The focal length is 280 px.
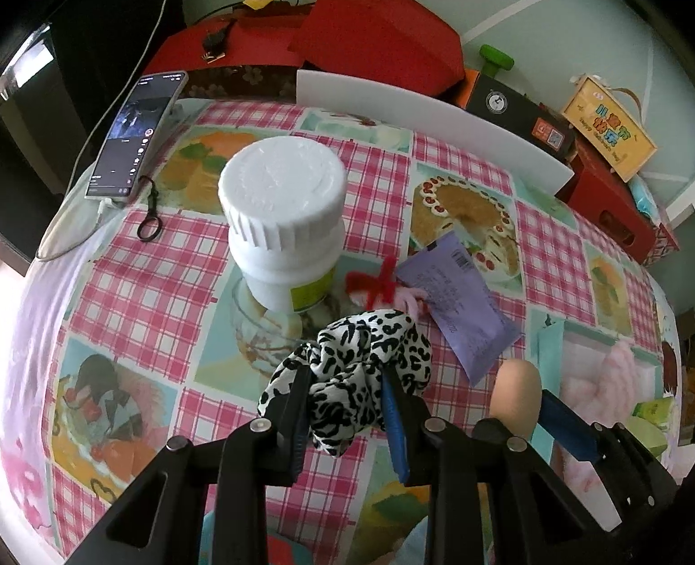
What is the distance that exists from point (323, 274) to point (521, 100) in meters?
0.343

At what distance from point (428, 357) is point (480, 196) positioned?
193mm

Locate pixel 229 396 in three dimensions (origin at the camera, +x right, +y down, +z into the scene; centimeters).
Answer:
(-7.3, 7.0, 14.9)

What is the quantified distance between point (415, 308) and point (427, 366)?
4.7 cm

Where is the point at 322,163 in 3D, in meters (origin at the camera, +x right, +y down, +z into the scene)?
(-0.009, -0.047, 0.102)

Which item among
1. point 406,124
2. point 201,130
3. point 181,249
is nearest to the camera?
point 181,249

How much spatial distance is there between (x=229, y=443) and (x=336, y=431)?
0.147ft

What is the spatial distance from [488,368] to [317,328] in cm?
12.6

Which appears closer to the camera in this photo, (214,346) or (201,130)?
(214,346)

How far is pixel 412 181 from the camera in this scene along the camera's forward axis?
240 mm

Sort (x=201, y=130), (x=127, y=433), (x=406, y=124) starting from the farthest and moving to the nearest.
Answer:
1. (x=406, y=124)
2. (x=201, y=130)
3. (x=127, y=433)

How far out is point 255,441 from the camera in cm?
6.8

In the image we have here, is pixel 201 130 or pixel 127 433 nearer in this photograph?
pixel 127 433

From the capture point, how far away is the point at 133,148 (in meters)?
0.190

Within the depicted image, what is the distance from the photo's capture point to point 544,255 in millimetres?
236

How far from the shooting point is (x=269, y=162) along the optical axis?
0.099 m

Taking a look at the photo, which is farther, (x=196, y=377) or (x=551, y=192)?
(x=551, y=192)

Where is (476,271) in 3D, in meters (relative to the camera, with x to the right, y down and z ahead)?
(0.095, -0.009, 0.188)

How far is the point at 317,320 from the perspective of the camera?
7.11 inches

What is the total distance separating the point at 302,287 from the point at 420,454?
92 mm

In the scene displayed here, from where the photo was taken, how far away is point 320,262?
12.5 centimetres

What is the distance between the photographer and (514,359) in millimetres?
110

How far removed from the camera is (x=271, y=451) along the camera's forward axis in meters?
0.069
